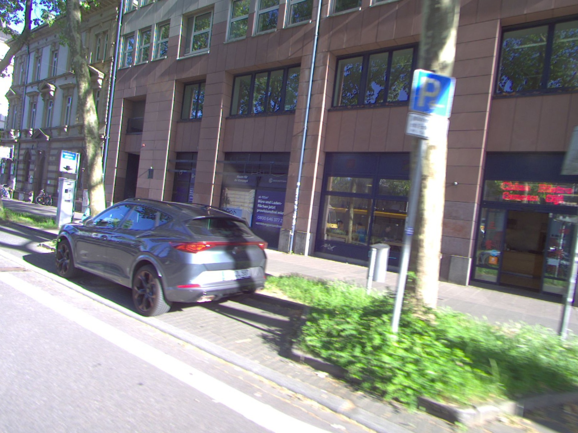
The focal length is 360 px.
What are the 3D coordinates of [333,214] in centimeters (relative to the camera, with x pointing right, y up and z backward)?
(198, 10, -1544)

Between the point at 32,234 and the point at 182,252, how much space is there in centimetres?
989

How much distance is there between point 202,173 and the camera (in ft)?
56.3

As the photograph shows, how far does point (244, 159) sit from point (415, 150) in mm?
12829

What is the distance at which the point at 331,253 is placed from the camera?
43.1ft

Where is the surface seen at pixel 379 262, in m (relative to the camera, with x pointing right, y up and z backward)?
(1.73, -0.84, -6.67)

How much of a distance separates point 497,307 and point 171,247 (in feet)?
22.2

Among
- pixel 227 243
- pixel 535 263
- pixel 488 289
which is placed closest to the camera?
pixel 227 243

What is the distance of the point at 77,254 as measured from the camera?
6244mm

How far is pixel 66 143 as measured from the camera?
1052 inches

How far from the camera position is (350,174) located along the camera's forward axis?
12.9 meters

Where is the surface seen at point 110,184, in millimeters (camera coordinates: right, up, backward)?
(-10664, 1860, -22257)

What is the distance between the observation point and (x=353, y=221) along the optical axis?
55.6ft

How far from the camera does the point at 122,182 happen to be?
2243cm

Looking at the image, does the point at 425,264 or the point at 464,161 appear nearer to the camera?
the point at 425,264

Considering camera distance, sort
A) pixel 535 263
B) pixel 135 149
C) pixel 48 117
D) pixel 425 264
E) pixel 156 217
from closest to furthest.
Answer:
1. pixel 425 264
2. pixel 156 217
3. pixel 535 263
4. pixel 135 149
5. pixel 48 117

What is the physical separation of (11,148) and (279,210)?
1189 inches

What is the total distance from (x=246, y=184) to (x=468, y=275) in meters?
10.0

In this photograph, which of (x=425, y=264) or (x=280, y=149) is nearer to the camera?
(x=425, y=264)

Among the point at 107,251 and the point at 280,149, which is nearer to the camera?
the point at 107,251

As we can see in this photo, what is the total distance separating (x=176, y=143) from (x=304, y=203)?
930 centimetres

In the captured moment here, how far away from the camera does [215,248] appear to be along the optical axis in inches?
189

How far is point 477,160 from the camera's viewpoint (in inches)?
386
